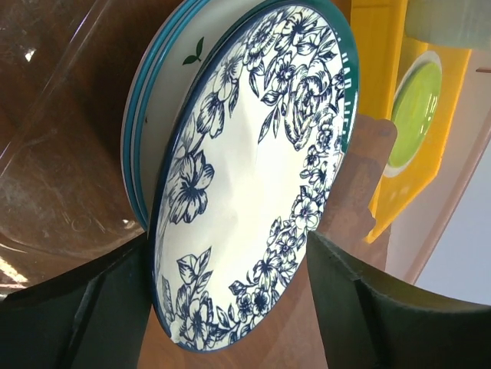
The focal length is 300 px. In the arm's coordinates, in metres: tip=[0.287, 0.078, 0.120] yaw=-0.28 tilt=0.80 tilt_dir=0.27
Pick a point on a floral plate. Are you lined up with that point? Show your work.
Floral plate: pixel (253, 159)
Going straight down, the gripper lands at: (204, 215)
Offset right in the picture ≈ 0.050 m
Offset up in the picture ≈ 0.017 m
Picture right, in the arm's axes = (cos(yaw), sin(yaw)) = (cos(-0.28), sin(-0.28)) = (0.961, -0.276)
Picture up, in the arm's axes = (-sin(yaw), cos(yaw)) = (0.276, 0.961)
Move = offset right × picture right + offset up × picture up = 0.050 × (0.961, -0.276) + 0.017 × (0.276, 0.961) = (0.053, 0.003) m
Target = tip + move = (0.287, 0.078) + (0.053, 0.003) = (0.340, 0.081) m
Length of the move = √(0.053² + 0.003²) = 0.053 m
Lined up (within 0.02 m)? 0.053 ≥ 0.02, so no
